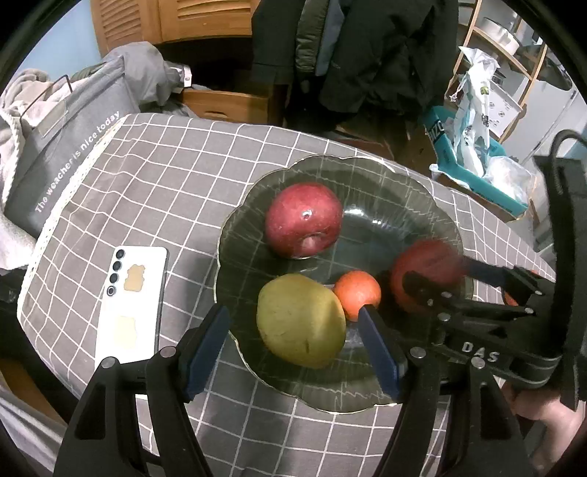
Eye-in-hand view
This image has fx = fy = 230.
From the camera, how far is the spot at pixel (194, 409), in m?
0.15
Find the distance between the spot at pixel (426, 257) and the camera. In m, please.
0.16
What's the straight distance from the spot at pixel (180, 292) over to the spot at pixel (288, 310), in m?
0.12
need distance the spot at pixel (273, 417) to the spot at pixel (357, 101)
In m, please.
0.55
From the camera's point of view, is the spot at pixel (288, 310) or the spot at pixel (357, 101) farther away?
spot at pixel (357, 101)
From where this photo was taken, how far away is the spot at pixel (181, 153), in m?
0.26
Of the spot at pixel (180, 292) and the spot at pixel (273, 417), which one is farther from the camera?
spot at pixel (180, 292)
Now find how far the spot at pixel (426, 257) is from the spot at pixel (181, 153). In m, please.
0.31
